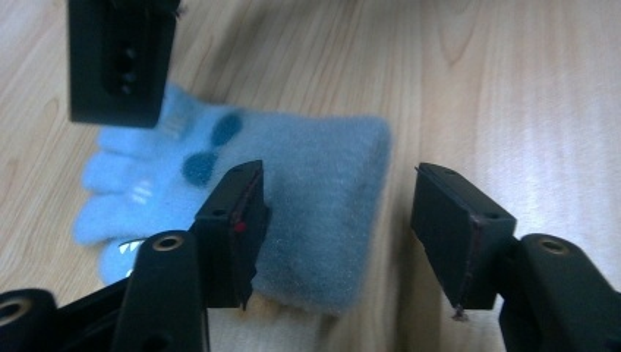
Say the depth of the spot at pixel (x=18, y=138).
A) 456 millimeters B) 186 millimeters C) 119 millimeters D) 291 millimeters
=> B)
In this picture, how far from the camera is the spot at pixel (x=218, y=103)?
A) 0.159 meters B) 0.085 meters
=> A)
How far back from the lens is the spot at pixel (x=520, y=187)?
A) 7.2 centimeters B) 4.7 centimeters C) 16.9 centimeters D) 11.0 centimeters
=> D)
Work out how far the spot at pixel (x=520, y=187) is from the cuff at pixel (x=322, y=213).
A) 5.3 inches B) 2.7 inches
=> B)
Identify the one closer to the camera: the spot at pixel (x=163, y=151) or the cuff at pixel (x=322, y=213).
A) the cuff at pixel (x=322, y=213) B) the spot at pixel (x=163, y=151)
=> A)
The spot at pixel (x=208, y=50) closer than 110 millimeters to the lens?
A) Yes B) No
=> B)
